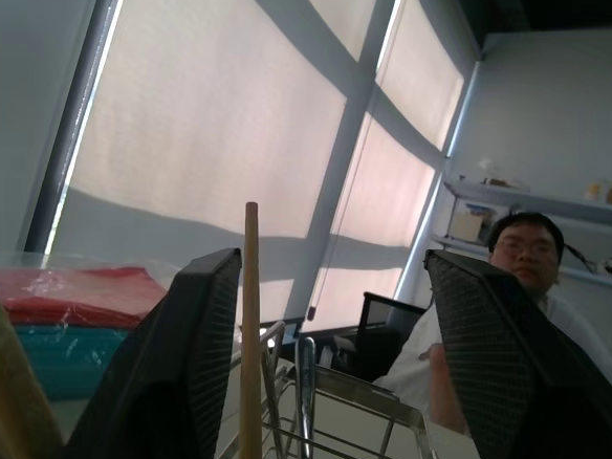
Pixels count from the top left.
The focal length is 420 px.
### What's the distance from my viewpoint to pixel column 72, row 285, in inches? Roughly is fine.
18 inches.

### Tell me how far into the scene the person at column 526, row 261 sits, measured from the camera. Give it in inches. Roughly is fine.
43 inches.

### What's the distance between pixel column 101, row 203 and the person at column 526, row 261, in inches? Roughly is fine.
43 inches.

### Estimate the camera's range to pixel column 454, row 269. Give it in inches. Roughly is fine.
4 inches.

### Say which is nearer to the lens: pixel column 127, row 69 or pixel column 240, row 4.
Pixel column 127, row 69.

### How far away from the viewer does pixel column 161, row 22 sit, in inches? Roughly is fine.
40 inches.

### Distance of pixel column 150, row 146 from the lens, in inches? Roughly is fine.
42 inches.

